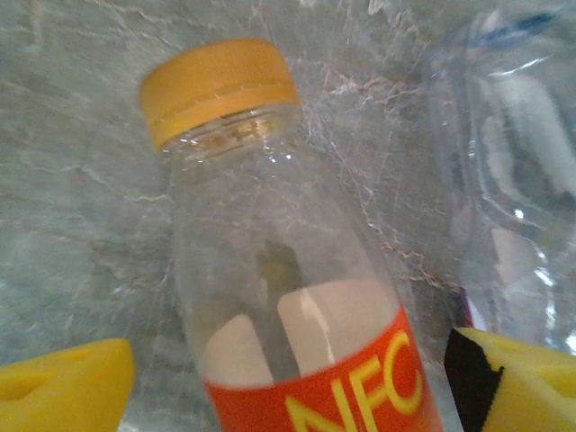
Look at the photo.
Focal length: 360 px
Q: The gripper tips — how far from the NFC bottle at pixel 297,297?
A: around 0.025 metres
